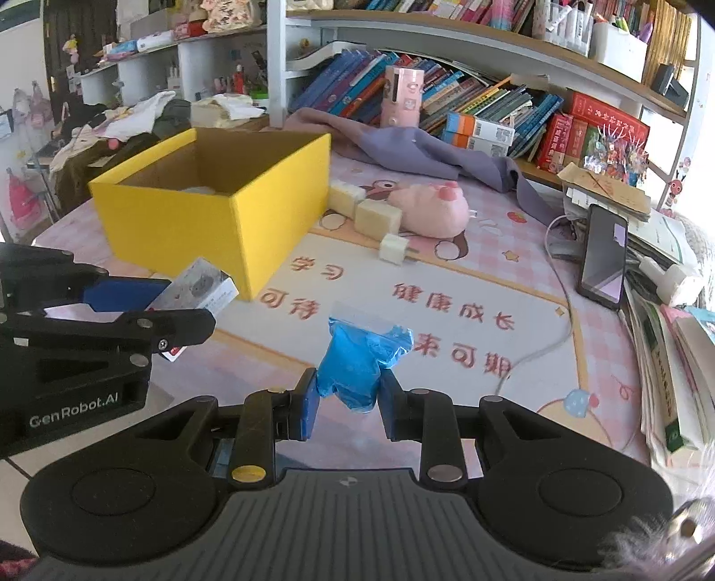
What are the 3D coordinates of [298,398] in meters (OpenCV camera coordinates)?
(-0.015, 0.032, 0.101)

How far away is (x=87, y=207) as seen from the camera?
49.2 cm

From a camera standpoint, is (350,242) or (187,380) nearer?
(187,380)

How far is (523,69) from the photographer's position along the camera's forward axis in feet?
1.951

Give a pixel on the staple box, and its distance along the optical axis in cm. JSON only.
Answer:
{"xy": [197, 291], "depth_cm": 16.1}

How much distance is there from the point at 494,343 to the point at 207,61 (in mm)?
1172

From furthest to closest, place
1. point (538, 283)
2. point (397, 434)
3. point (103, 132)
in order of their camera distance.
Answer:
point (103, 132) > point (538, 283) > point (397, 434)

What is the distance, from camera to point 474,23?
447 mm

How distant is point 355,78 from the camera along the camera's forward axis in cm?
66.8

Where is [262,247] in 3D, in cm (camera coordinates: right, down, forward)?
(-8.4, -5.0, 32.3)

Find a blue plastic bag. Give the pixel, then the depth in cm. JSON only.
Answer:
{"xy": [360, 362], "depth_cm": 13.7}

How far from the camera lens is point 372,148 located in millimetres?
583

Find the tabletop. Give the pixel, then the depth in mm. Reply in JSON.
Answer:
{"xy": [514, 268], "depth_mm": 399}

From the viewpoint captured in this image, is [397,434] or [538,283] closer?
[397,434]

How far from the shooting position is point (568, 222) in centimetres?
51.6

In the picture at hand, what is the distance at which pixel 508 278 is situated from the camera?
15.04 inches

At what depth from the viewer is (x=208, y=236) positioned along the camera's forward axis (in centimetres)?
28.4

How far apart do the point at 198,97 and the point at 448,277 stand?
101.4 centimetres

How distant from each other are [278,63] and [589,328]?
79.6 centimetres

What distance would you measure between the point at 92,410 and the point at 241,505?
2.49 inches
